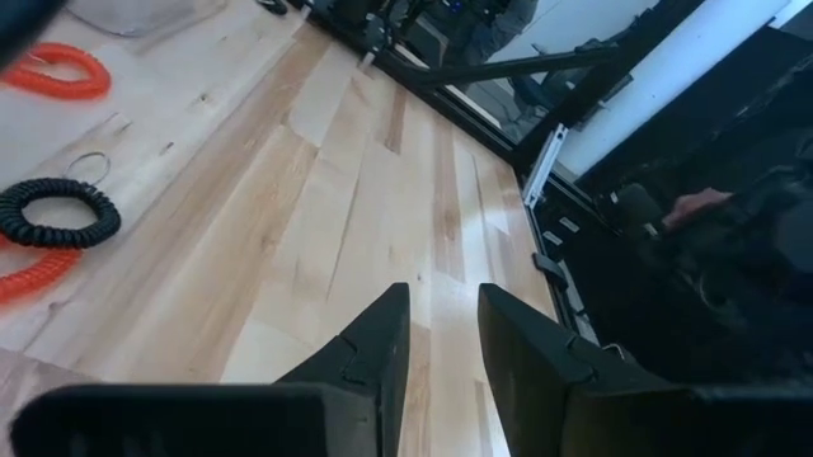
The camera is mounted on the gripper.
If this image is rotated 90 degrees clockwise, would the black coil end up below or above the gripper?
Answer: above
Treated as a south-up map, would the orange keychain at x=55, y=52 lie to the south of the black coil?
Answer: yes
With columns numbered from the right edge, is the column shift that would bring the black coil to the centre negative or positive?
Answer: negative
Which has less clearance from the photo's top edge, the orange keychain or the black coil?
Answer: the orange keychain
Taking min over x of the image's centre point and the orange keychain, which would be picked, the object or the centre?
Answer: the object
Suppose a robot drags the orange keychain a little to the right. Relative to the image, is that toward the centre or away from the centre?
Answer: toward the centre
